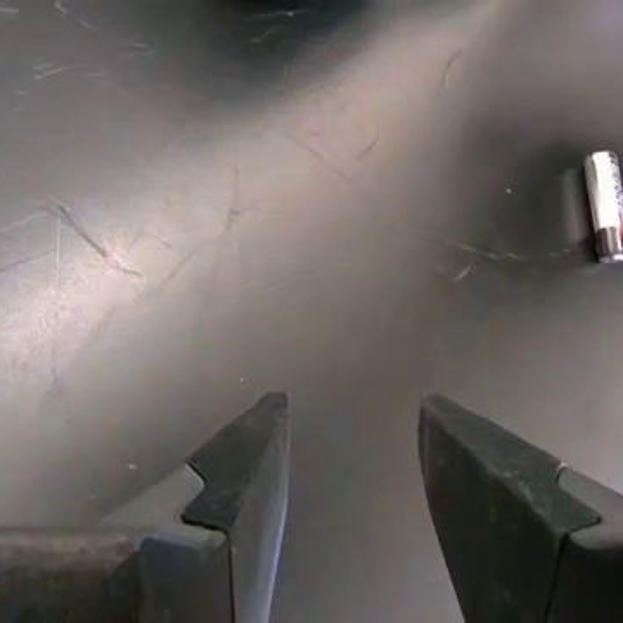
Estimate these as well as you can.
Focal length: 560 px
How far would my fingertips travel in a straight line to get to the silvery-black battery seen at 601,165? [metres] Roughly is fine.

0.22

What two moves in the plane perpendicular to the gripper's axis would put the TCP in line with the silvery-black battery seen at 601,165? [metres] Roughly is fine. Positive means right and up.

[0.13, 0.03]

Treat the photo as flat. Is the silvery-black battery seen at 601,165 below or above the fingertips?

above

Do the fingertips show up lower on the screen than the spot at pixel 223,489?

no

